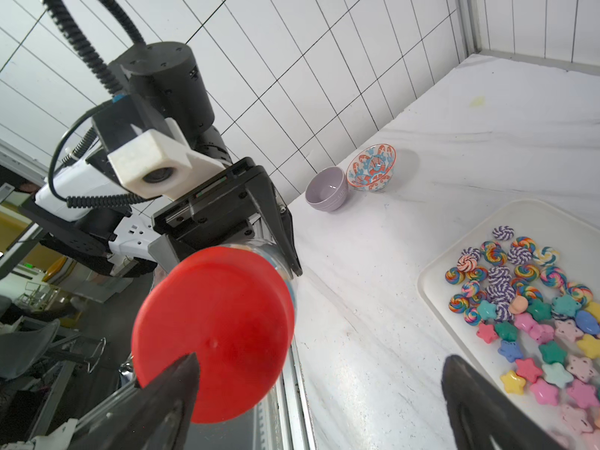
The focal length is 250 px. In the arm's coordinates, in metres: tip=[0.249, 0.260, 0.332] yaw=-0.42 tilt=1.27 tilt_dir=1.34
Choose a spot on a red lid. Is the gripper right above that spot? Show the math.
Red lid: pixel (218, 310)
Going straight down, the gripper lands at: (455, 444)
Offset right in the picture: about -0.032 m
Offset up in the picture: about 0.018 m
Picture right, in the arm's axes = (cos(yaw), sin(yaw)) = (cos(-0.42), sin(-0.42)) = (0.913, -0.408)
Picture up, in the arm's axes = (-sin(yaw), cos(yaw)) = (0.408, 0.913)
Move = offset right * picture right + offset up * picture up = -0.032 * (0.913, -0.408) + 0.018 * (0.408, 0.913) = (-0.022, 0.029) m
New position = tip + move = (0.249, 0.260) + (-0.022, 0.029) = (0.227, 0.289) m
Length of the move = sqrt((-0.022)^2 + 0.029^2) = 0.036 m
Lined up (within 0.02 m)? 0.036 >= 0.02, so no
